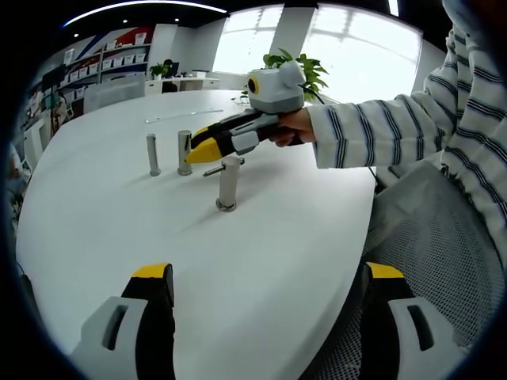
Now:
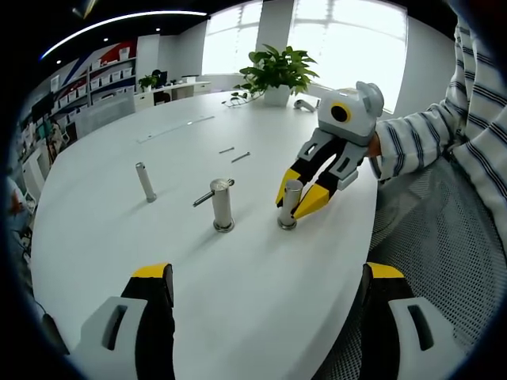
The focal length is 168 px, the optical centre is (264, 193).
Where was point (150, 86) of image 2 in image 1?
[161, 75]
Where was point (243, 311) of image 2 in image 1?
[239, 291]
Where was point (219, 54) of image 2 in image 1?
[232, 53]
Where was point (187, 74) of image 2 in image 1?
[198, 68]
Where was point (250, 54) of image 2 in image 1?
[265, 56]
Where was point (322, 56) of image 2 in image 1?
[334, 69]
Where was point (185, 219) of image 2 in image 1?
[188, 195]
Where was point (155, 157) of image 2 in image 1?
[162, 138]
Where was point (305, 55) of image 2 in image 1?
[317, 64]
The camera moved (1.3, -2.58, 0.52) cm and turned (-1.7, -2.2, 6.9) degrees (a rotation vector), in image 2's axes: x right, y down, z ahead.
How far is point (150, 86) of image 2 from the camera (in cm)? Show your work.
Match in image 1: (161, 75)
Lens distortion: too large to triangulate
Estimated depth ≈ 214.0 cm
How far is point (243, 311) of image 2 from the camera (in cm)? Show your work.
Match in image 1: (239, 291)
Lens distortion: too large to triangulate
Estimated depth ≈ 12.8 cm
